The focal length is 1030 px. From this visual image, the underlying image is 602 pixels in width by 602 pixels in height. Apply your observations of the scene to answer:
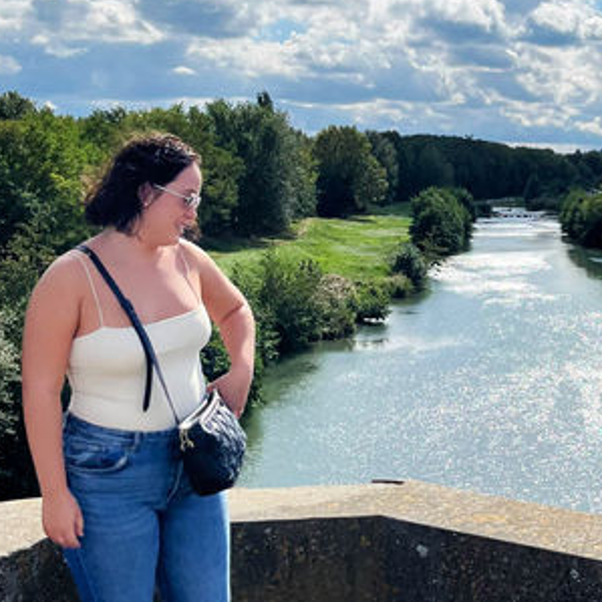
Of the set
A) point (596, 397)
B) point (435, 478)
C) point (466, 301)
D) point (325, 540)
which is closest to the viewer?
point (325, 540)

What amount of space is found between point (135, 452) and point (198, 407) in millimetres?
267

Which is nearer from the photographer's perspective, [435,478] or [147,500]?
[147,500]

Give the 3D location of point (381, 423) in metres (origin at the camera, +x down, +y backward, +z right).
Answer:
(3.85, -32.57, 2.56)

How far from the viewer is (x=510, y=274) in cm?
7022

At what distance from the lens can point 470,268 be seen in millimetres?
76789

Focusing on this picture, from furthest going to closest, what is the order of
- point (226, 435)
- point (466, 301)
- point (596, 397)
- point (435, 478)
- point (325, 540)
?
point (466, 301)
point (596, 397)
point (435, 478)
point (325, 540)
point (226, 435)

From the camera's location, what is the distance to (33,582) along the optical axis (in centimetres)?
386

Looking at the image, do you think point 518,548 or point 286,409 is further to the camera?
point 286,409

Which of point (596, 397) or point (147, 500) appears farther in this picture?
point (596, 397)

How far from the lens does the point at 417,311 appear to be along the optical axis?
5528cm

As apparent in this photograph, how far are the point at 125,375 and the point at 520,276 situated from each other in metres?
67.0

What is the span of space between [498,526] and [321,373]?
37.0 metres

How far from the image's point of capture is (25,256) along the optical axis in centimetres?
3525

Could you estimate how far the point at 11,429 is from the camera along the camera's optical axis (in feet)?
82.8

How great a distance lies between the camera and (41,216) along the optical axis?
47030 mm

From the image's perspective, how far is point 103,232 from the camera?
3.55 meters

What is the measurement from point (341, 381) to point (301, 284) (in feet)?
32.7

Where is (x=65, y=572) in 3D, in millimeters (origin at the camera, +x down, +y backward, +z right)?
(1001, -4006, -862)

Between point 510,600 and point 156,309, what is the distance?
64.6 inches

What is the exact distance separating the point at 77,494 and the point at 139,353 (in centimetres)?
50

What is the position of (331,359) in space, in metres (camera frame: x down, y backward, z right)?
(2.43, -43.60, 1.31)

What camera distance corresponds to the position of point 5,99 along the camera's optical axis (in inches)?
3179
